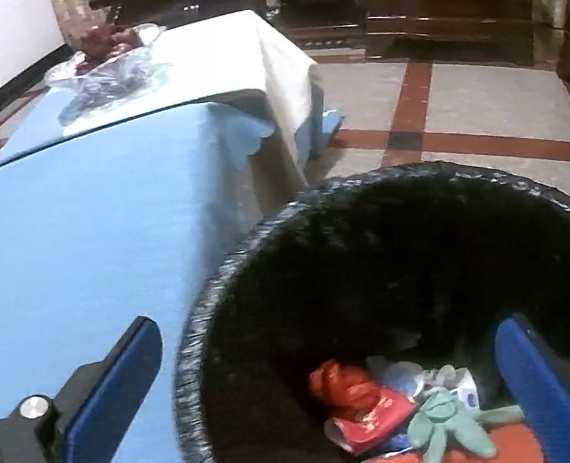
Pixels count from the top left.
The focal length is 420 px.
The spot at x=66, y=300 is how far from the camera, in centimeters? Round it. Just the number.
36
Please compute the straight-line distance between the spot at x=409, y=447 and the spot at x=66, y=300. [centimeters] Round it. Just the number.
36
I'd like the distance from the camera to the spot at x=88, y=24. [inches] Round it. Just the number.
125
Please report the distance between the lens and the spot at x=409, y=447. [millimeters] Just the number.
360
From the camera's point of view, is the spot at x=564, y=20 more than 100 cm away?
Yes.
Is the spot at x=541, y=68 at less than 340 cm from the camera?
Yes.
